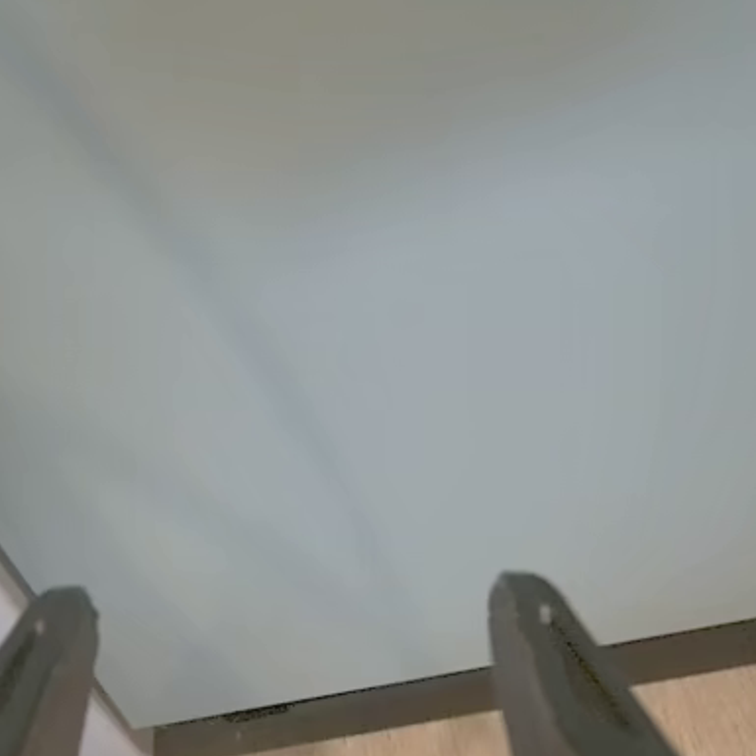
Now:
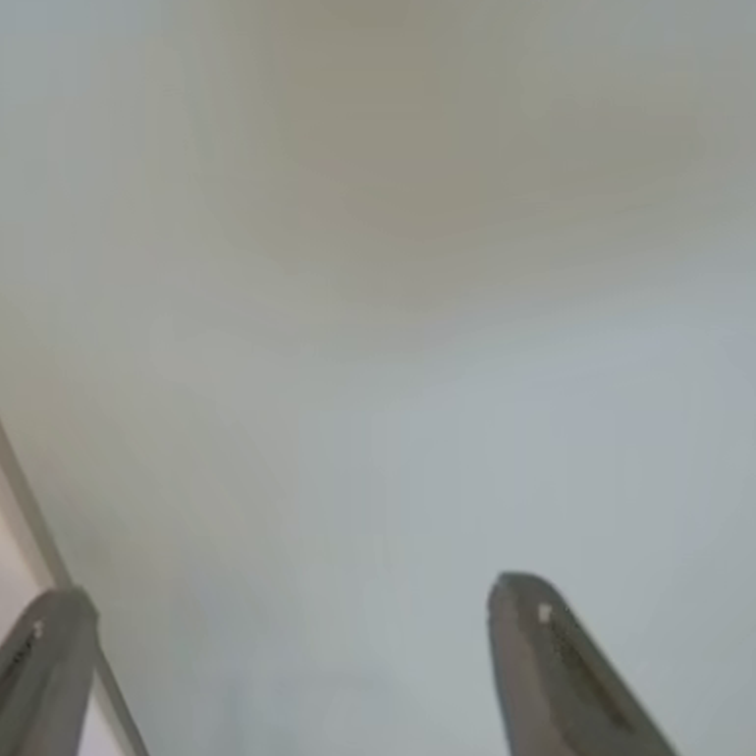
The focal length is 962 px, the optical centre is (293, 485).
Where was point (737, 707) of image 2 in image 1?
[672, 479]
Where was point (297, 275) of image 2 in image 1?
out of view
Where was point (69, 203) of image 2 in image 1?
out of view
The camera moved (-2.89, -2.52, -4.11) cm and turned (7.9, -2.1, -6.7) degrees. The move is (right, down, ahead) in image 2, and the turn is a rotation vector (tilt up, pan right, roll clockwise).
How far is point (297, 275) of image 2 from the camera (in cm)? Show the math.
In image 1: out of view, so can't triangulate
Depth ~ 23.1 cm
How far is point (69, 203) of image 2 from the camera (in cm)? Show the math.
In image 1: out of view, so can't triangulate
Depth ~ 21.9 cm
